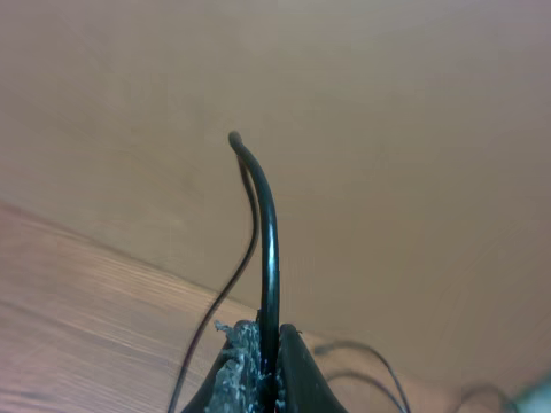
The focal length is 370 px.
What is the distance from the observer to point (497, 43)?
406 millimetres

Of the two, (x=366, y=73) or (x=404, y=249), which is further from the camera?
(x=404, y=249)

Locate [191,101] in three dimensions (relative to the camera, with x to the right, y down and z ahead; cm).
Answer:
(-11.4, -14.2, 50.2)

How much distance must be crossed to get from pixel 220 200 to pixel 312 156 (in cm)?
15.7

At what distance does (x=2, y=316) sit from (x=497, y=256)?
2.269 feet

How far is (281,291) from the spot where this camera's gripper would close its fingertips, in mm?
548

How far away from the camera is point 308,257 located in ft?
1.94

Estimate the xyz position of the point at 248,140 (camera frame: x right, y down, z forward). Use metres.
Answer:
(-0.037, -0.091, 0.515)

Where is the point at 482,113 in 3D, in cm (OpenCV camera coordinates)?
(24.9, -11.3, 44.5)

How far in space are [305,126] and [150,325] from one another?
14.56 inches

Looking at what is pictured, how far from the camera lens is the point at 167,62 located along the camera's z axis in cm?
48.1

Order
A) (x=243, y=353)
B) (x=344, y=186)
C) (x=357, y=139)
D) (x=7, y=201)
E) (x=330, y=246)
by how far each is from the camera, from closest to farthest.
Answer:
(x=243, y=353), (x=357, y=139), (x=344, y=186), (x=330, y=246), (x=7, y=201)

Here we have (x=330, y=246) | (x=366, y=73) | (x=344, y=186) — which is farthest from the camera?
(x=330, y=246)

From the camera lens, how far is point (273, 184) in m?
0.54

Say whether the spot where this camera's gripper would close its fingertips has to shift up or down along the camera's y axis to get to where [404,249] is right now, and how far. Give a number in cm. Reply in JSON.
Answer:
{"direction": "down", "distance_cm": 3.0}

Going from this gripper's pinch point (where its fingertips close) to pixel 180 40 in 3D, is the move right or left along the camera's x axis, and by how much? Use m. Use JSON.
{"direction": "left", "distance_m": 0.119}

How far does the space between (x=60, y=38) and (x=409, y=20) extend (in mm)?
442

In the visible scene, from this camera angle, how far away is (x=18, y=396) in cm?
42.7

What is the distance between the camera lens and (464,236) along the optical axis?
1.739 ft

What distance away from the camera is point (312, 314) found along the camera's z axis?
64.4 cm

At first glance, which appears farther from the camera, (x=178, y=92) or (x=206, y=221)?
(x=206, y=221)

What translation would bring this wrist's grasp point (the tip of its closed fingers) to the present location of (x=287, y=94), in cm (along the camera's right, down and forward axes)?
(1.6, -17.8, 38.1)

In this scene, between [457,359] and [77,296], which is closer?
[77,296]

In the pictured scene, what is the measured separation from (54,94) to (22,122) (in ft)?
0.27

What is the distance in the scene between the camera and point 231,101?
493 millimetres

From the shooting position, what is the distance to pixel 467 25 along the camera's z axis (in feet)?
1.32

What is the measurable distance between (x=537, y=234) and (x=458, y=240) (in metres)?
0.10
